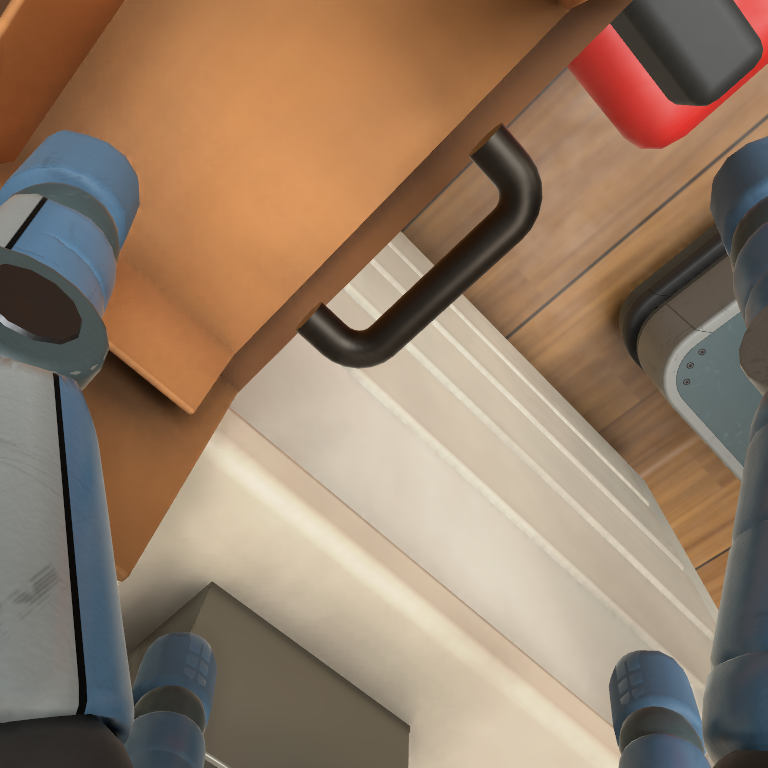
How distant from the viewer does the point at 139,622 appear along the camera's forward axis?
25.9 cm

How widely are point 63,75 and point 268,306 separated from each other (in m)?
0.076

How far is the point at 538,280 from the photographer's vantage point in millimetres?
982

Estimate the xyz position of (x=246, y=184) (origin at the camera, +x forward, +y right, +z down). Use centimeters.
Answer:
(17.2, -3.7, -5.4)

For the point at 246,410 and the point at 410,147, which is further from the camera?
the point at 246,410

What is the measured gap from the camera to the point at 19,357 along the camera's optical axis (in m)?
0.070

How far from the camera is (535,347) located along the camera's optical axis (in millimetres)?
1029

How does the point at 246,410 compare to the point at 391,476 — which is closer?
the point at 246,410

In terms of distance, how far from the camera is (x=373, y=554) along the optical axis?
248 millimetres

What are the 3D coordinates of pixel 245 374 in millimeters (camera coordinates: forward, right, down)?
(206, -45, -3)

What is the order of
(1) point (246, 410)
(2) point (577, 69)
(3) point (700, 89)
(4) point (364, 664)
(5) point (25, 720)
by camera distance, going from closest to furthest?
(5) point (25, 720)
(4) point (364, 664)
(1) point (246, 410)
(3) point (700, 89)
(2) point (577, 69)

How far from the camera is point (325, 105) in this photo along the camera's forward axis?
0.163m

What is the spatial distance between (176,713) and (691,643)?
1.805 ft

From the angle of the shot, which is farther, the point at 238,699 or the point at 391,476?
the point at 391,476

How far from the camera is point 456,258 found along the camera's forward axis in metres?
0.152

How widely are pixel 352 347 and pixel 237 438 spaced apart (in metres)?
0.088

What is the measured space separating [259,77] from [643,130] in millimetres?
379

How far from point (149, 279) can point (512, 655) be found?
0.703 feet

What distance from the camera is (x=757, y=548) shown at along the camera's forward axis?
2.30 inches

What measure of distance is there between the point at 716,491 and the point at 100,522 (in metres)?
1.240

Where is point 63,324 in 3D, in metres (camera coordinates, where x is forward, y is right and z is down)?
(0.078, -0.039, -0.007)

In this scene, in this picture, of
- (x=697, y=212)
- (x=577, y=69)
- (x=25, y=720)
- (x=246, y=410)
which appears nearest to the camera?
(x=25, y=720)

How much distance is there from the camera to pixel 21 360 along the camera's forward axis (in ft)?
0.230
